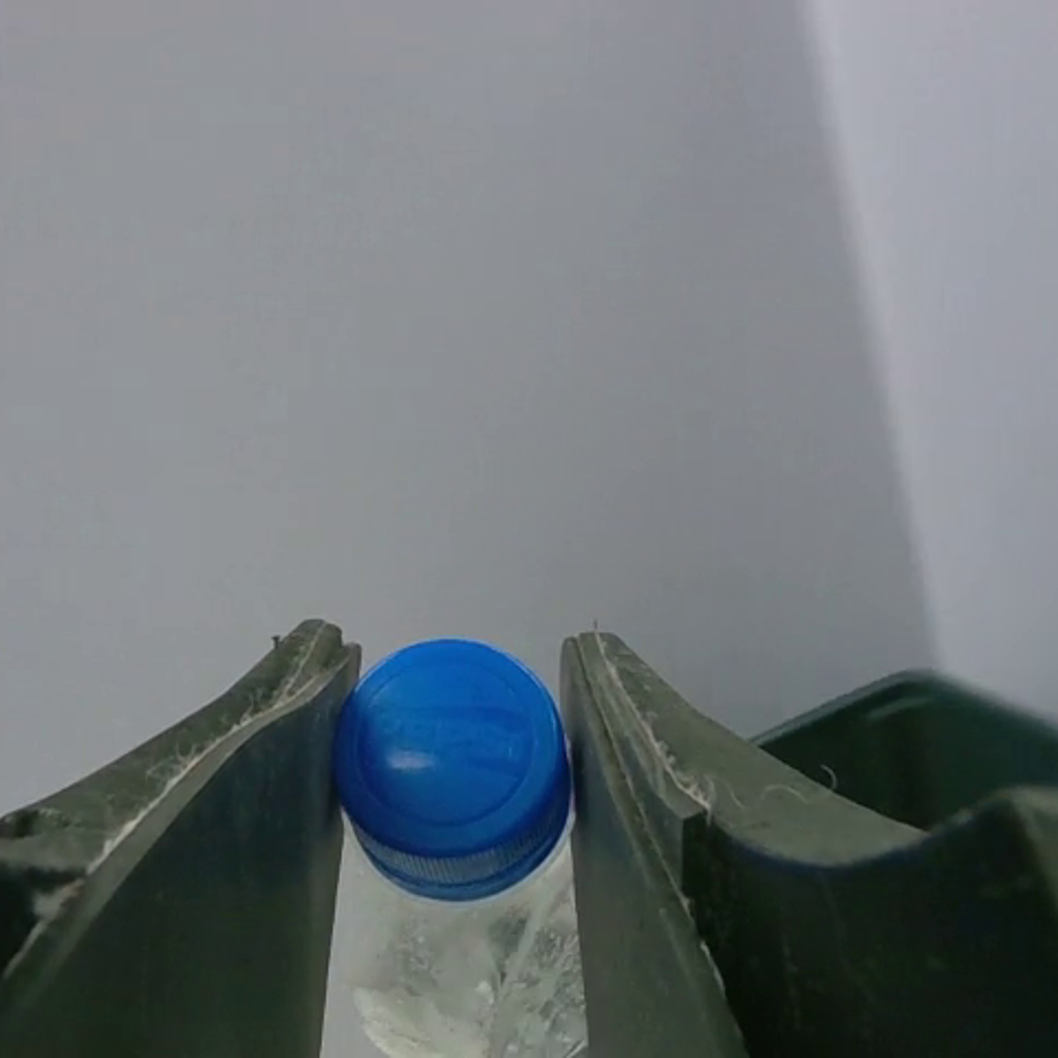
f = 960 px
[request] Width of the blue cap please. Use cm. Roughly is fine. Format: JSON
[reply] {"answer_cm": 3}
